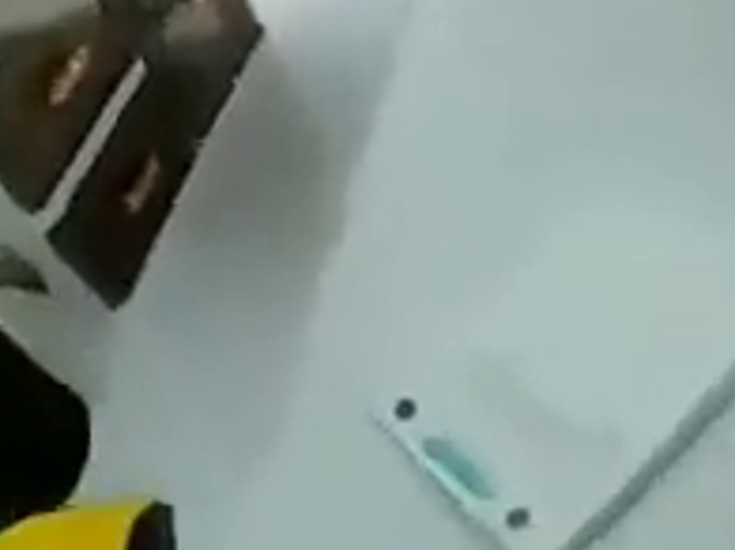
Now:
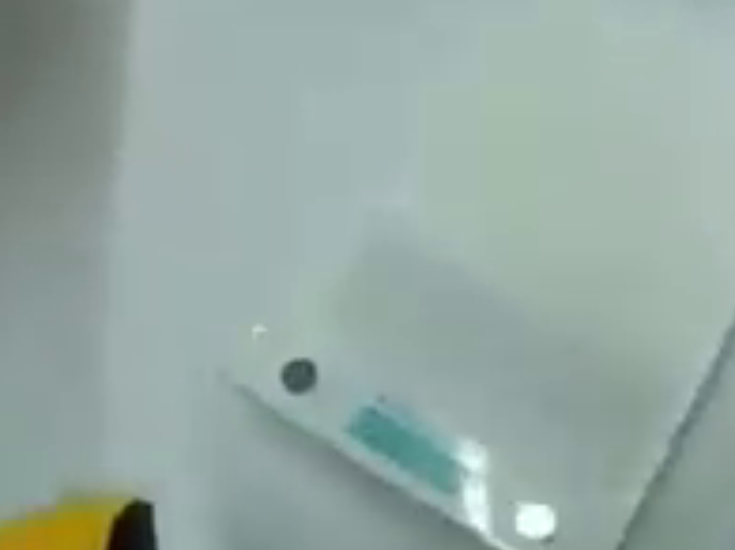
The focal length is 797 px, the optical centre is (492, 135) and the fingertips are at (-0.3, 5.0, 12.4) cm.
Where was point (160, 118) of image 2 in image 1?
[363, 242]
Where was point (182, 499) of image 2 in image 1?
[310, 490]
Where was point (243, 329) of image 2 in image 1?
[380, 380]
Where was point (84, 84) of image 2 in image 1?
[316, 212]
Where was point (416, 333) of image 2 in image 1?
[484, 395]
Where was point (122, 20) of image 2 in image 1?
[350, 170]
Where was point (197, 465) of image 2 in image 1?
[332, 465]
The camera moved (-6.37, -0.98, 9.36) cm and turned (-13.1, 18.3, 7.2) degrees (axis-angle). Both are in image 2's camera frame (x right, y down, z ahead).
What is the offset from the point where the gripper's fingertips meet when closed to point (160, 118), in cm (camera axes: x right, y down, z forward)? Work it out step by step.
Match in image 1: (363, 242)
Lens distortion: too large to triangulate
Estimated depth ≈ 21.9 cm
Right of the camera ≈ -9.7 cm
Down from the camera ≈ -0.5 cm
From the fingertips = (right, down, depth) - fingertips = (-9.7, -0.5, 21.9) - (-0.3, 5.0, 12.4) = (-9.4, -5.5, 9.5) cm
Would the fingertips close on that exact spot? no
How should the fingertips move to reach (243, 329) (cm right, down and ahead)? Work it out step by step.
Match in image 1: (380, 380)
Lens distortion: too large to triangulate
Estimated depth ≈ 18.3 cm
Right of the camera ≈ -6.1 cm
Down from the camera ≈ 4.7 cm
From the fingertips = (right, down, depth) - fingertips = (-6.1, 4.7, 18.3) - (-0.3, 5.0, 12.4) = (-5.8, -0.3, 5.9) cm
Would the fingertips close on that exact spot? no
